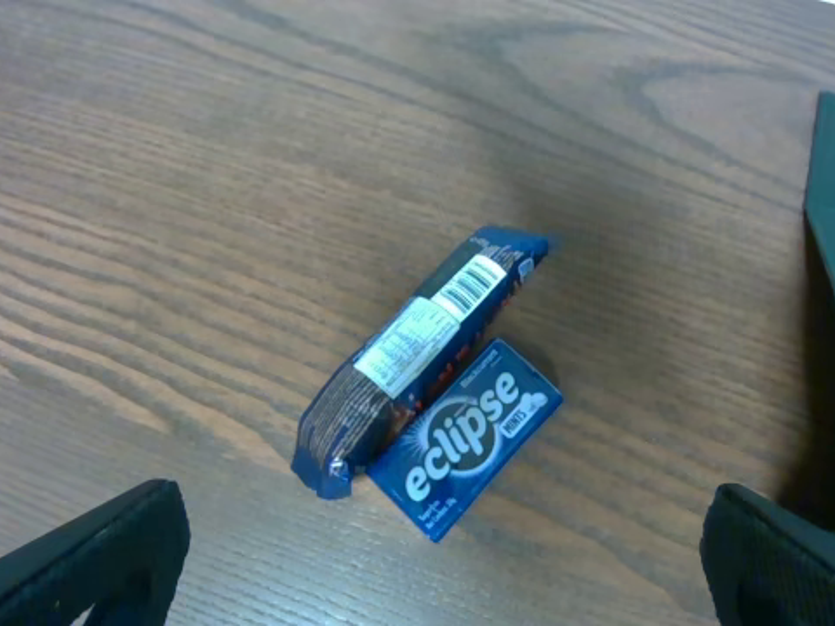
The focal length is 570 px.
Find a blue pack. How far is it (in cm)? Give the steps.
Position in the image: (449, 452)
Opposite edges: (401, 508), (533, 367)
Size in the image = sqrt((533 - 401)**2 + (508 - 367)**2) = 193 px
Actual size ~ 7.5 cm
Distance = focal length * actual size / size in the image = 570 * 7.5 / 193 = 22.2 cm
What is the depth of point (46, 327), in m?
0.256
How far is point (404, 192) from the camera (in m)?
0.283
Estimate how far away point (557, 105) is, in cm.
30.4
